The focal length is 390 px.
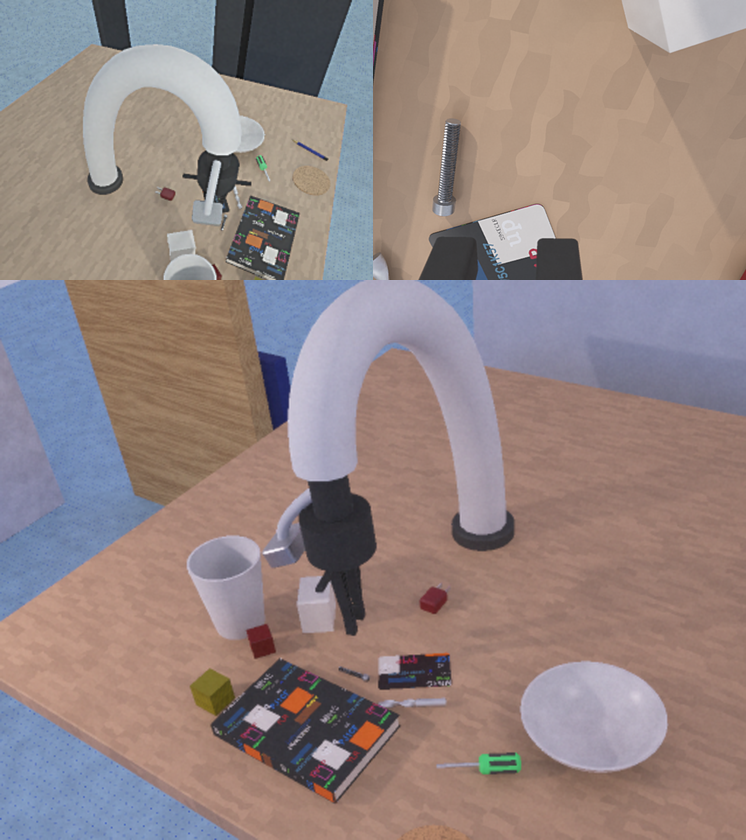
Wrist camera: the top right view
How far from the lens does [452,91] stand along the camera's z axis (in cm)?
14.7

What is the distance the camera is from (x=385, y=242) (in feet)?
0.566

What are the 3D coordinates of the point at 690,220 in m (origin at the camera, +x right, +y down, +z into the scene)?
(0.057, 0.035, 0.174)

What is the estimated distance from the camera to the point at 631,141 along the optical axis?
158 millimetres

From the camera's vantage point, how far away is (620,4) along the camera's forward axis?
13.8 centimetres

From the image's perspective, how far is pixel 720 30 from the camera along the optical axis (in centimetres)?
9.5

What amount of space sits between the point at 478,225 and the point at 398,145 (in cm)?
4.8

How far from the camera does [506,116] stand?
0.152m

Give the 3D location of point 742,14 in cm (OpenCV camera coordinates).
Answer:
(4.2, -2.9, 9.4)

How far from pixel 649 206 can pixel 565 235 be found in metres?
0.038

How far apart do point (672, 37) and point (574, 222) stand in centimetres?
10.0

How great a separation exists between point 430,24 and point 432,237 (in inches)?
3.59

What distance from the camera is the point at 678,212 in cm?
17.2

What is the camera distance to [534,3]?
0.449 feet

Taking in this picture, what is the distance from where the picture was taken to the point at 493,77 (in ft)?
0.479

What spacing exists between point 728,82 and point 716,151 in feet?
0.092

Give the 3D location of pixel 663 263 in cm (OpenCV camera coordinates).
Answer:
(4.7, 5.6, 18.2)
